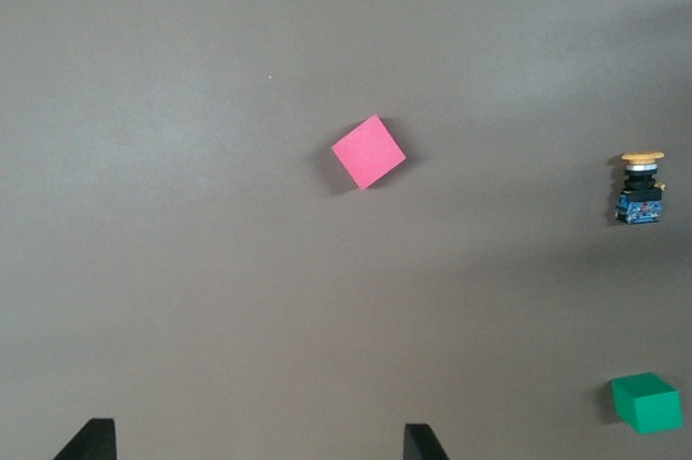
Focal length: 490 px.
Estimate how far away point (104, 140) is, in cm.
62.0
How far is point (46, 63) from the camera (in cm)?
60.5
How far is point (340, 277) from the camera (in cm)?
62.9
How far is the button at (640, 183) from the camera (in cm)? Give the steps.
True size ≈ 7.7 cm
Endpoints: (638, 222), (642, 153)
Size in pixels = √((642 − 638)² + (222 − 153)²) = 69 px
Distance from the camera = focal length × true size / size in pixels = 490 × 7.7 / 69 = 54.7 cm
